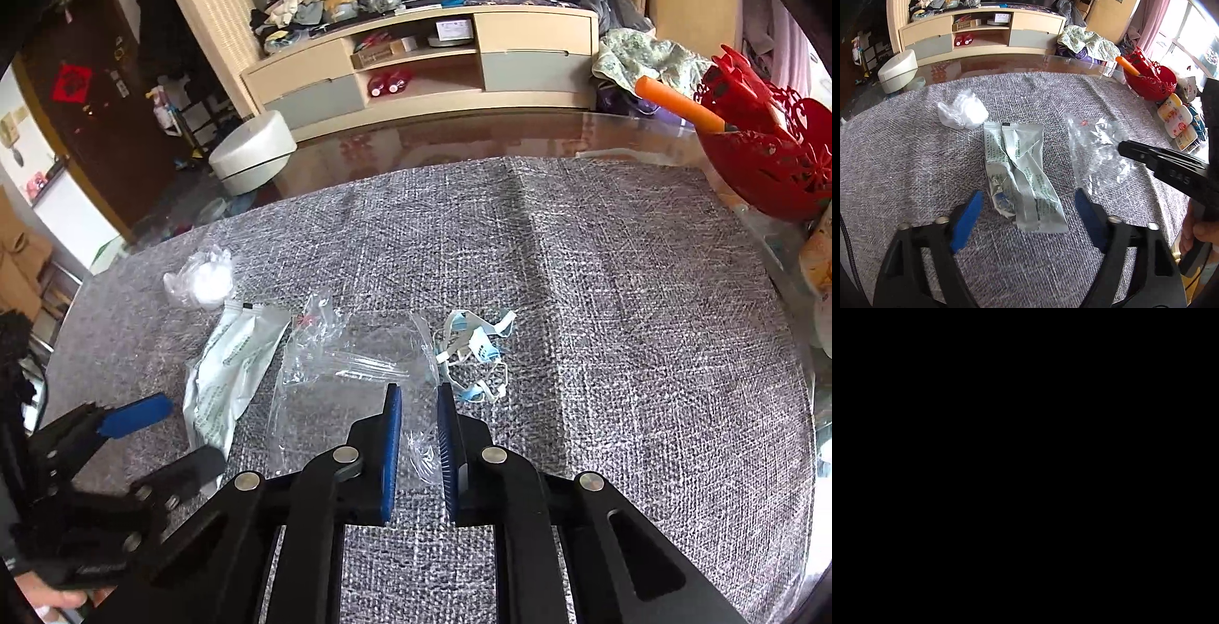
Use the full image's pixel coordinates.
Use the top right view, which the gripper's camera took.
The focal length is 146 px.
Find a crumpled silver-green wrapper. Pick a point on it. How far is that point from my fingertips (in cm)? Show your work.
Where the fingertips would meet: pixel (1029, 190), depth: about 13.1 cm
Crumpled silver-green wrapper: pixel (1020, 175), depth: about 13.3 cm
Ahead = object depth - fingertip depth = 13.3 - 13.1 = 0.2 cm
Right of the fingertips: about -0.9 cm
Down from the fingertips: about -1.3 cm
Straight-line distance = sqrt(ahead^2 + right^2 + down^2) = sqrt(0.2^2 + (-0.9)^2 + (-1.3)^2) = 1.6 cm
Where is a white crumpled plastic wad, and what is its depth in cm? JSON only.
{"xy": [963, 111], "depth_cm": 13.8}
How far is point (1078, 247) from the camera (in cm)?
11.7
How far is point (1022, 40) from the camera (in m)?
1.028
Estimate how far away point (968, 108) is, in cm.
14.1
